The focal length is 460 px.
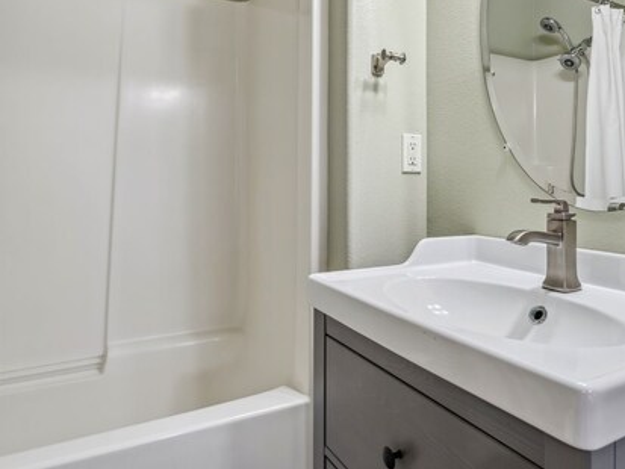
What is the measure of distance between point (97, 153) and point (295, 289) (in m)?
0.92

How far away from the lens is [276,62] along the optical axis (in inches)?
63.0

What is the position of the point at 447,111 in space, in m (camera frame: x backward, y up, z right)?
(-1.27, 0.36, 0.39)

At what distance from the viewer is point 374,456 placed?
0.79 metres

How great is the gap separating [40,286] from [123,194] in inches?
16.4

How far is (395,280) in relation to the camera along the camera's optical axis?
94 cm

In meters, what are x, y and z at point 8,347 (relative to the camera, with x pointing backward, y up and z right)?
(-1.64, -0.37, -1.01)

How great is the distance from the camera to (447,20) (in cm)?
125

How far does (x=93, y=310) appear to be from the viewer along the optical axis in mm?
1758

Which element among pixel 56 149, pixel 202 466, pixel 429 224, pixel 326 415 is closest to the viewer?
pixel 326 415

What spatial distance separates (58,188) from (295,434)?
1.19 metres

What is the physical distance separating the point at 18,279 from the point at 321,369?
1.24 metres

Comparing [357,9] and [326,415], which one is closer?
[326,415]

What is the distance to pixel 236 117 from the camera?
1.97m

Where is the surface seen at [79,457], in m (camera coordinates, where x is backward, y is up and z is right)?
(-1.05, -0.47, -0.49)

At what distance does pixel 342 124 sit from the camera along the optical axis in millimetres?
1228

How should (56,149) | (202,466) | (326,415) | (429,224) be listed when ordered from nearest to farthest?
1. (326,415)
2. (202,466)
3. (429,224)
4. (56,149)

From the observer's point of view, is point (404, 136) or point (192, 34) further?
point (192, 34)

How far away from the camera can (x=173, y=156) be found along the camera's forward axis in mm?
1858

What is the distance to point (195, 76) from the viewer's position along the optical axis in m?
1.88

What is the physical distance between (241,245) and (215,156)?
0.39 meters

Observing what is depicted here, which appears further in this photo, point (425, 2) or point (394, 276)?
point (425, 2)

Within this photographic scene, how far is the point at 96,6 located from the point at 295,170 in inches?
40.0
